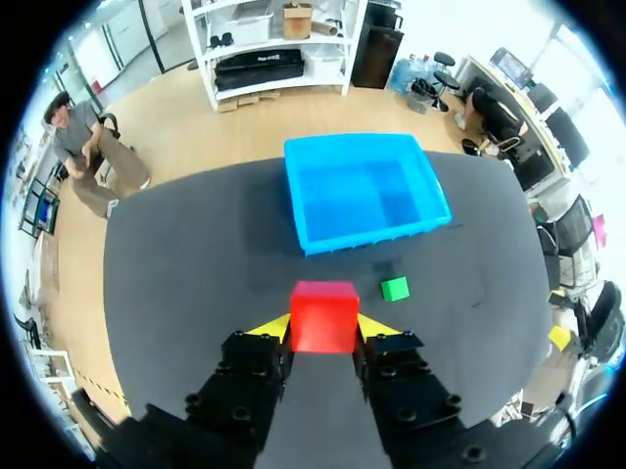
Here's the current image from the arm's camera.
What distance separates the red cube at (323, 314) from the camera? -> 9.3 centimeters
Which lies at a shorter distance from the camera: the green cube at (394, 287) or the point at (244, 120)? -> The green cube at (394, 287)
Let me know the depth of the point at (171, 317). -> 25.7 centimeters
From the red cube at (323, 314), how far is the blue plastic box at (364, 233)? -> 16.4 centimeters
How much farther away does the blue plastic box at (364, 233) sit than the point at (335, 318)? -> 14.9 centimeters
